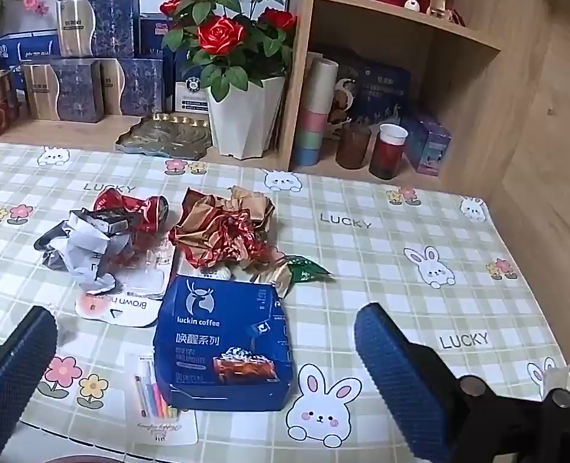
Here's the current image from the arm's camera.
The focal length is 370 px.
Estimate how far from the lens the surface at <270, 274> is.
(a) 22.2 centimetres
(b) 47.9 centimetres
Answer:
(b)
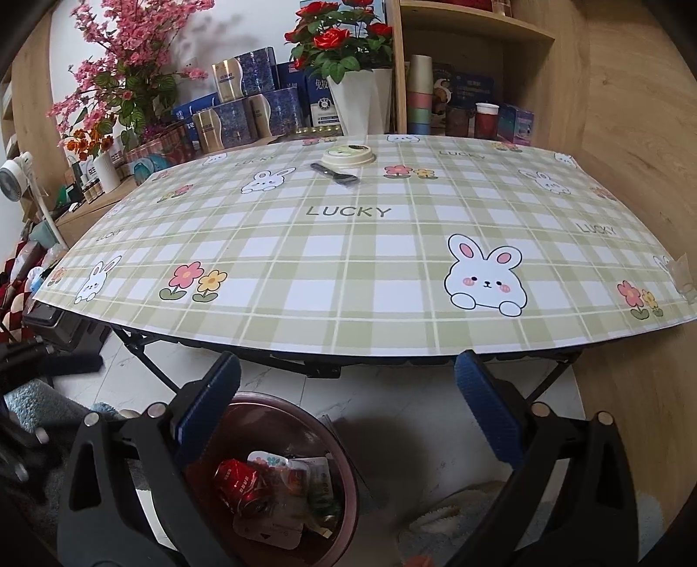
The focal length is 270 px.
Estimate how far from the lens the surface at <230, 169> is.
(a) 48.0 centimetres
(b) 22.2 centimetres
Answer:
(a)
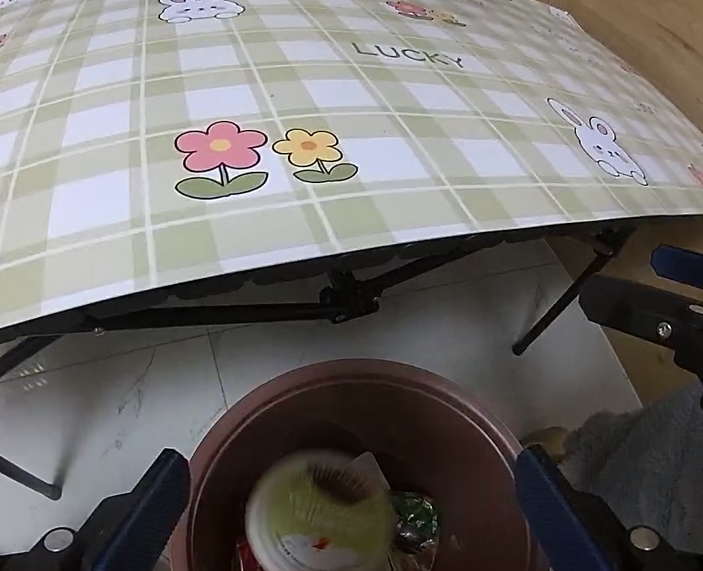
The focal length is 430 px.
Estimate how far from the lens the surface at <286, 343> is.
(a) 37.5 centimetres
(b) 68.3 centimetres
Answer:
(b)
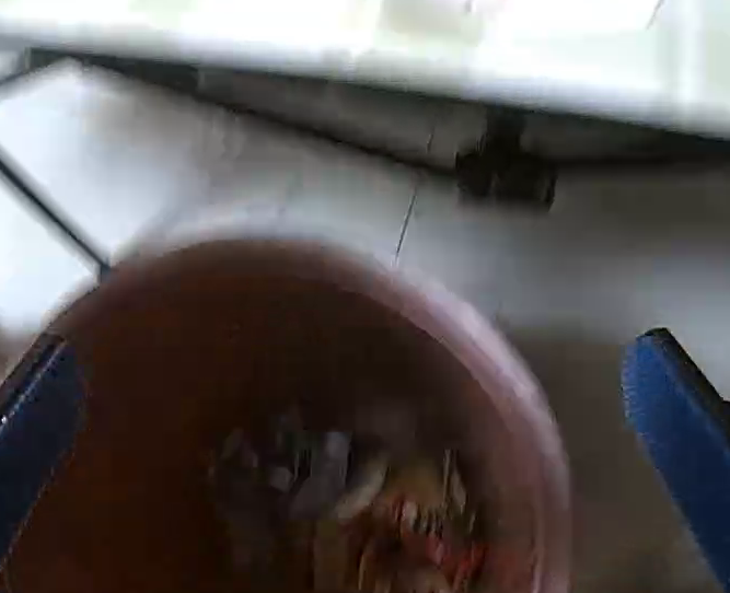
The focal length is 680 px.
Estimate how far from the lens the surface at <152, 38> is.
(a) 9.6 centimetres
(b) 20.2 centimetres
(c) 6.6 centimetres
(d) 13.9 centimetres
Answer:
(d)
